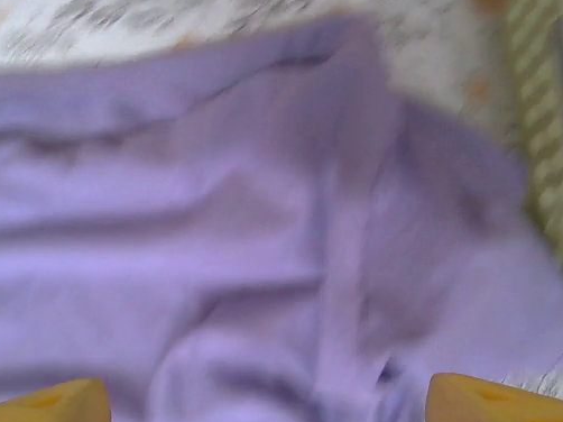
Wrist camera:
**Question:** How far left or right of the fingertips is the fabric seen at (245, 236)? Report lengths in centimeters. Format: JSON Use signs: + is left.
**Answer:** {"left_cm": 1.0}

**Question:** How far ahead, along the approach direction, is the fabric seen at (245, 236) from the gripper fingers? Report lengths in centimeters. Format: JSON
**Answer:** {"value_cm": 15.5}

